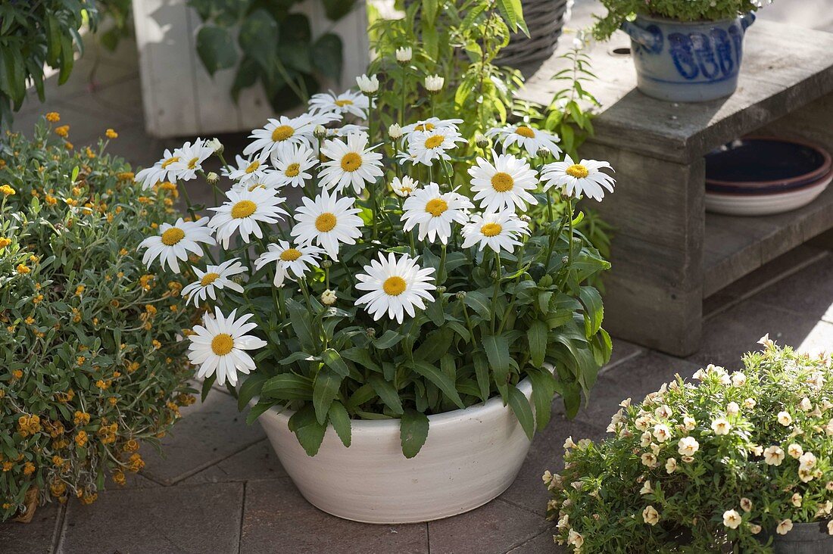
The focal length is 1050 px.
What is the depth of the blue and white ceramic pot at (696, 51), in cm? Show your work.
Opposite edges: (620, 26), (754, 22)
Real size ≈ 33.7 cm
Size in the image = √((754 − 620)² + (26 − 22)²) = 134 px
Depth = focal length × real size ÷ size in the image = 1050 × 33.7 ÷ 134 = 264.1 cm
